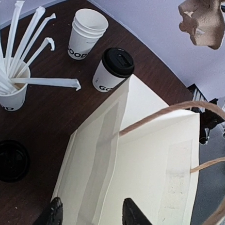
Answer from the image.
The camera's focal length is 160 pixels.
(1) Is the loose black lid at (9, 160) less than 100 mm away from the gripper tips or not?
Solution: No
